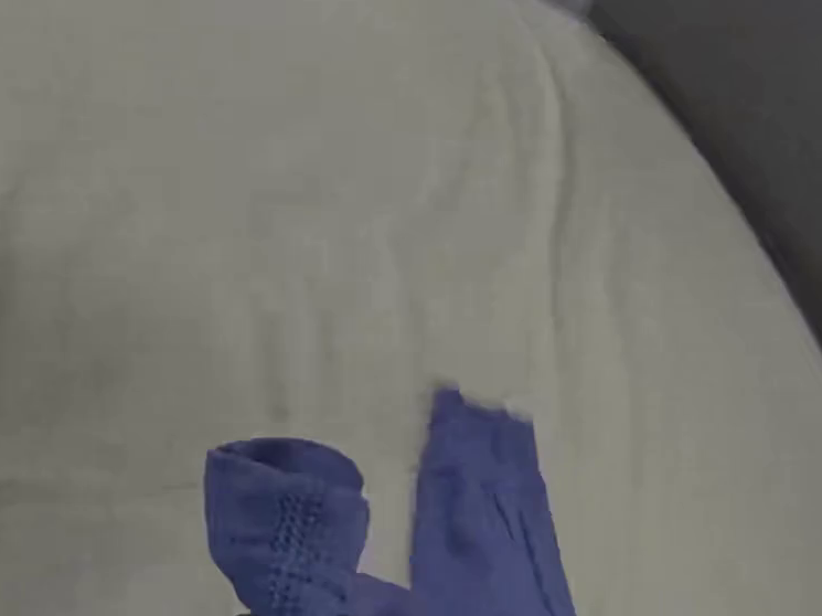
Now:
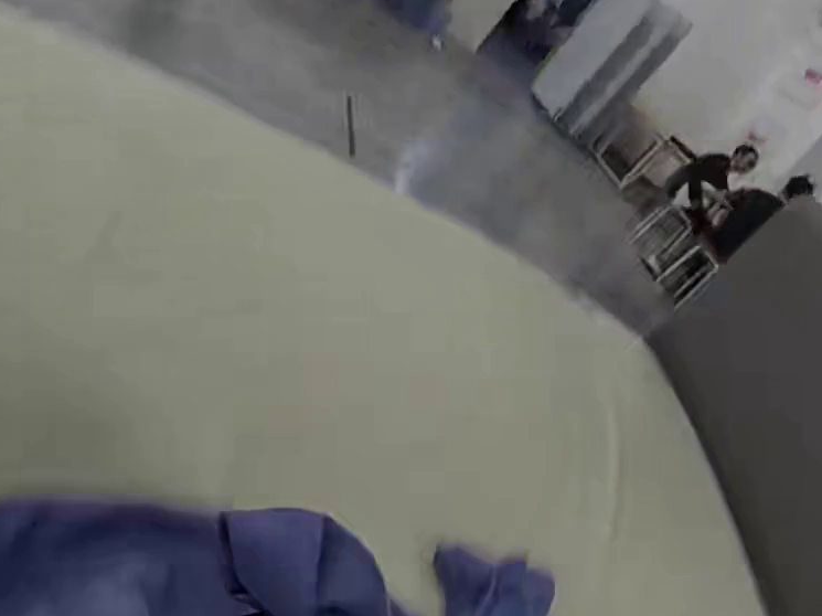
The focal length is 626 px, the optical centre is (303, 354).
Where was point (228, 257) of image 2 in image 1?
out of view
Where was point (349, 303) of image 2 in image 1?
[174, 3]
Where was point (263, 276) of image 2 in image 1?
[60, 1]
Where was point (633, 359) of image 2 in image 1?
[576, 40]
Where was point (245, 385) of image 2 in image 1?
[33, 99]
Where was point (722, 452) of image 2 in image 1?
[698, 111]
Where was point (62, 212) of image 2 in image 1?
out of view
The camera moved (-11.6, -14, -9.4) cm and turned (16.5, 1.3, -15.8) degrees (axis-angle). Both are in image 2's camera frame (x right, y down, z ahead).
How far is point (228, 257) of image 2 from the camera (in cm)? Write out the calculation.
Match in image 1: out of view, so can't triangulate
Depth ~ 64.9 cm
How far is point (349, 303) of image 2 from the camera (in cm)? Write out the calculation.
Match in image 1: (174, 3)
Lens distortion: too large to triangulate
Depth ~ 71.5 cm
